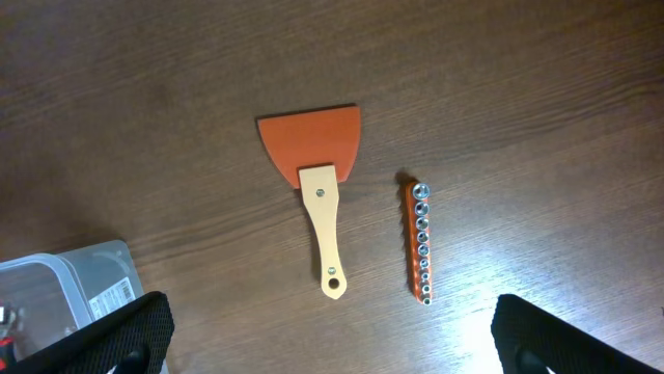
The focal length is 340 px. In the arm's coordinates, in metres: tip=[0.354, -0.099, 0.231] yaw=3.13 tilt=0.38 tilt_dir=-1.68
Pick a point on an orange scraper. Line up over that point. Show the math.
Orange scraper: at (312, 138)
Going straight down, the gripper lands at: (321, 210)
Gap right in the picture ~ -0.009 m
Gap up in the picture ~ 0.068 m
Picture right, in the arm's axes = (cos(yaw), sin(yaw)) = (cos(3.13), sin(3.13)) = (-1.000, 0.012)
Picture up, in the arm's axes = (-sin(yaw), cos(yaw)) = (-0.012, -1.000)
Move = gap right * picture right + gap up * picture up = -0.009 * (-1.000, 0.012) + 0.068 * (-0.012, -1.000) = (0.008, -0.068) m
Goal = tip + move = (0.354, -0.099) + (0.008, -0.068) = (0.362, -0.167) m
Distance to move = sqrt(0.008**2 + (-0.068)**2) = 0.068 m
Lined up to begin with (within 0.02 m)? 0.068 >= 0.02, so no
